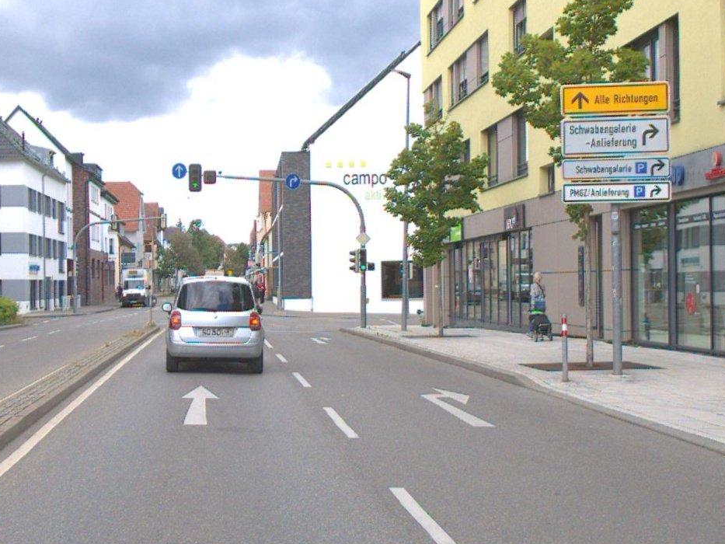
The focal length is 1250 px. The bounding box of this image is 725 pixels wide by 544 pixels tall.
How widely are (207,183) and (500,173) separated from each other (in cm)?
1342

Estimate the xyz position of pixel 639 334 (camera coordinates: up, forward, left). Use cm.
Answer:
(-129, 2767, -595)

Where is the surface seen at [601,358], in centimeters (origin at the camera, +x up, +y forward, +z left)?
(-164, 2542, -472)

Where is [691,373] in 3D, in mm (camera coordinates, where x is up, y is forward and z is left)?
(-1577, 21102, -5359)

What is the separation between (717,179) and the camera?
22075mm

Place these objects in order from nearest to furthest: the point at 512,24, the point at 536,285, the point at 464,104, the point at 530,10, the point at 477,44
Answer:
1. the point at 536,285
2. the point at 530,10
3. the point at 512,24
4. the point at 477,44
5. the point at 464,104

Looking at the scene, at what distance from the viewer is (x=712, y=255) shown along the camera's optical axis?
27.9 metres

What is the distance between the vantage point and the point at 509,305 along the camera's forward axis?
38871mm

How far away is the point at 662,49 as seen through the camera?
2518 centimetres

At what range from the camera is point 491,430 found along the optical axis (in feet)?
45.5

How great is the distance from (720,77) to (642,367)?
16.3ft

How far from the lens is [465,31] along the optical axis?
4506 cm

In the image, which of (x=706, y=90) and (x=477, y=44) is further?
(x=477, y=44)

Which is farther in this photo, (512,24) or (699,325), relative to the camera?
(512,24)

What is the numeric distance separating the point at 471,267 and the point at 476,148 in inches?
191

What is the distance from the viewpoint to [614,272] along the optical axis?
28316 mm

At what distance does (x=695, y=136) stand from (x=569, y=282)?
345 inches

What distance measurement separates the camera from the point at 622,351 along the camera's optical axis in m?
27.8

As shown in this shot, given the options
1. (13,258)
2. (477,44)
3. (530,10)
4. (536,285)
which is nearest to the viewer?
(536,285)

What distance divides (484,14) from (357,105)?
38435 millimetres

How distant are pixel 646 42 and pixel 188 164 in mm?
25681

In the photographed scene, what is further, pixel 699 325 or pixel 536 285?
pixel 536 285

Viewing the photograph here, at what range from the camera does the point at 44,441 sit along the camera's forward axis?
11.8 m
